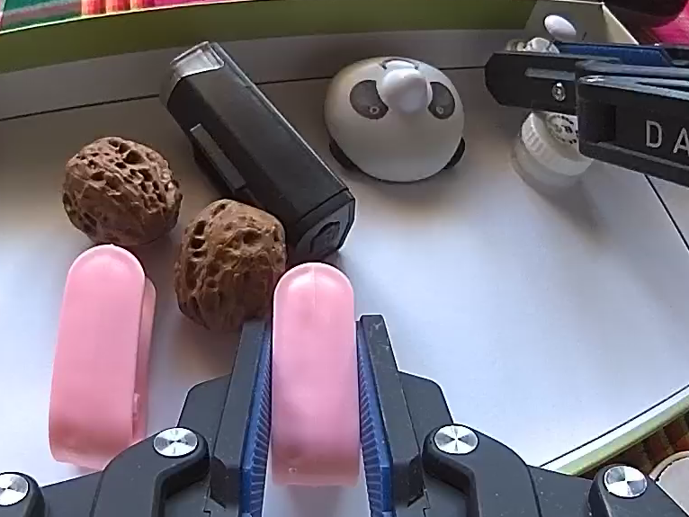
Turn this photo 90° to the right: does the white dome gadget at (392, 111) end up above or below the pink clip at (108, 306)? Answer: Below
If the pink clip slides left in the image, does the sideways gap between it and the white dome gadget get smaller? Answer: No
